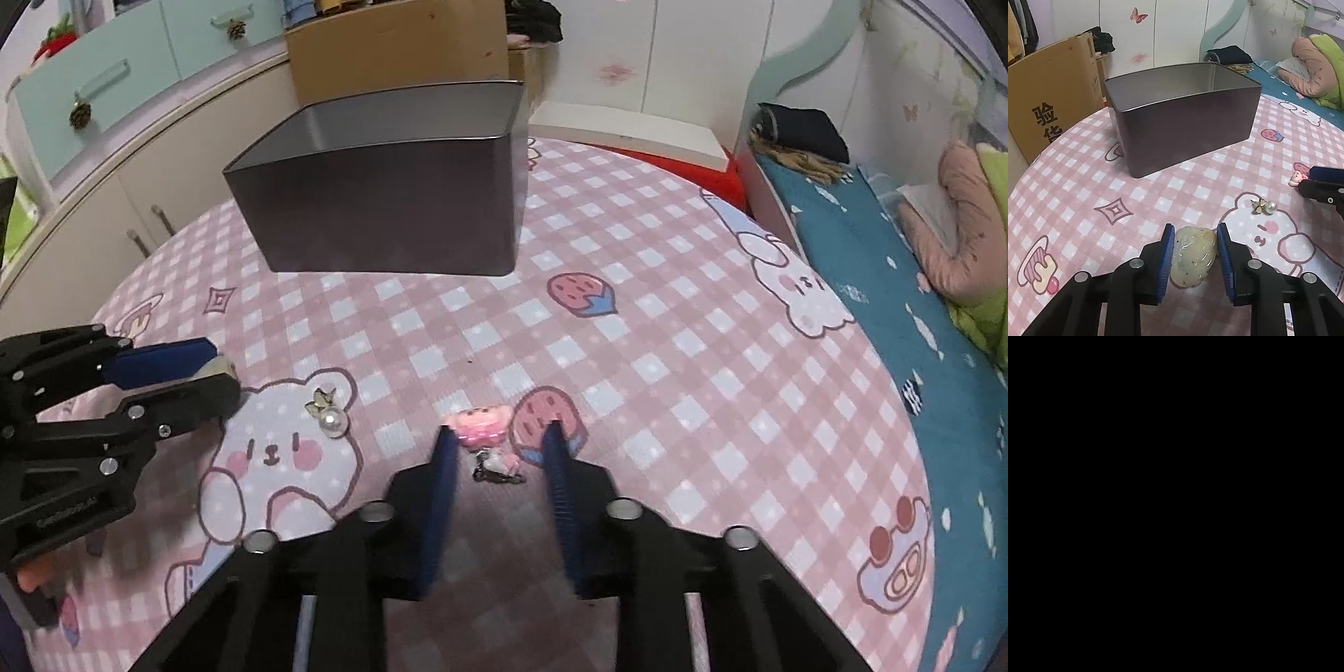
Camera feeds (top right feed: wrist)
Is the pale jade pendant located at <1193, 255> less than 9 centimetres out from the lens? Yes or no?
No.
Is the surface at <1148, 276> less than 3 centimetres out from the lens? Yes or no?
No.
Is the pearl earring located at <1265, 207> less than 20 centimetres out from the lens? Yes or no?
Yes.
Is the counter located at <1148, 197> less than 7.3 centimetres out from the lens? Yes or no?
No.
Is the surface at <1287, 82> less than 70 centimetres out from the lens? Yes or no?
No.
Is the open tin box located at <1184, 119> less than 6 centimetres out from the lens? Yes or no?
No.
